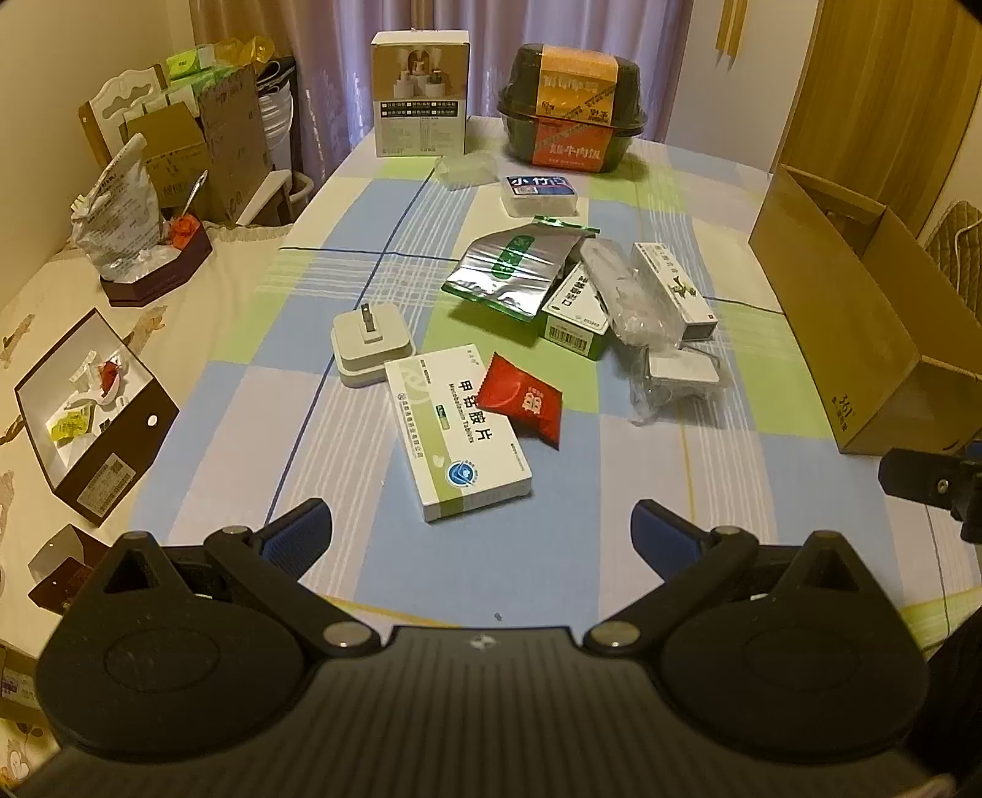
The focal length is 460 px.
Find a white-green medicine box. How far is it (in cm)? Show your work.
Location: (458, 430)
Edge pixels: (405, 444), (504, 416)
Size in pixels = sqrt((504 - 405)**2 + (444 - 416)**2) = 103 px
Real size ~ 6.8 cm
Depth = focal length * real size / size in pixels = 460 * 6.8 / 103 = 30.4 cm
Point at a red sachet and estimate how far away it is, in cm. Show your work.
Location: (520, 399)
Edge pixels: (483, 378), (560, 423)
Size in pixels = sqrt((560 - 483)**2 + (423 - 378)**2) = 89 px
Real size ~ 6.2 cm
Depth = focal length * real size / size in pixels = 460 * 6.2 / 89 = 32.0 cm
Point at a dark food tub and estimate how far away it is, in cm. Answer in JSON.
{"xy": [574, 114], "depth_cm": 51.0}
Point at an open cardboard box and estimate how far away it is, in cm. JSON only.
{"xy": [860, 320], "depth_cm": 29.9}
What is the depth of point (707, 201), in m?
0.586
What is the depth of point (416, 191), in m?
0.543
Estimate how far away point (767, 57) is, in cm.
63.4
